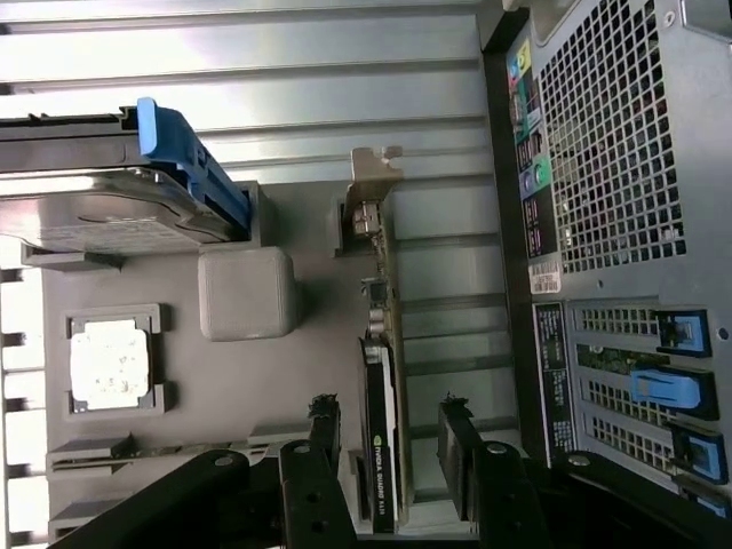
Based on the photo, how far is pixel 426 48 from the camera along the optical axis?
299mm

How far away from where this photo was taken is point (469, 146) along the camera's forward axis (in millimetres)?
297

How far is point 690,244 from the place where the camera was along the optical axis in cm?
14.9

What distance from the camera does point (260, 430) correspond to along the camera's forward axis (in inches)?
10.27

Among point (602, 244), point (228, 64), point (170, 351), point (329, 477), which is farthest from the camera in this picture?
point (228, 64)

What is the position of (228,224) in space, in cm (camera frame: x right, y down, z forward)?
(-6.7, -2.7, 21.9)

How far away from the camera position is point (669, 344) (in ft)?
0.529

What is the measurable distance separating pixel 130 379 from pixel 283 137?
17.3 cm

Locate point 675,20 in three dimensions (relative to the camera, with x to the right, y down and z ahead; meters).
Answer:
(0.103, -0.086, 0.148)

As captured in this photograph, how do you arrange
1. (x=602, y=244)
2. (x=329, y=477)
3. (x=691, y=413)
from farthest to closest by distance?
(x=602, y=244)
(x=691, y=413)
(x=329, y=477)

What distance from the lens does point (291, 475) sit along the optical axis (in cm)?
9.3

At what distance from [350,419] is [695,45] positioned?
23.9 cm

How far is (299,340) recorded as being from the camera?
278 millimetres

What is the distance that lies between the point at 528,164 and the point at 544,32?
0.226 ft

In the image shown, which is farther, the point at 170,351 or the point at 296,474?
the point at 170,351

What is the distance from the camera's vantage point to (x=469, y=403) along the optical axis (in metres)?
0.287

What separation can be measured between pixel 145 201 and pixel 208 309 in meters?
0.047

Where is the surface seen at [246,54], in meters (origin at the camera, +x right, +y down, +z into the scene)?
(-0.078, -0.148, 0.294)

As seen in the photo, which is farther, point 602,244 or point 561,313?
point 561,313

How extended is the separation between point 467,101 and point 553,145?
0.085 metres

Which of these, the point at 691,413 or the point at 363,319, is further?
the point at 363,319

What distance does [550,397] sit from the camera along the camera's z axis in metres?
0.273

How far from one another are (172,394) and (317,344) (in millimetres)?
92
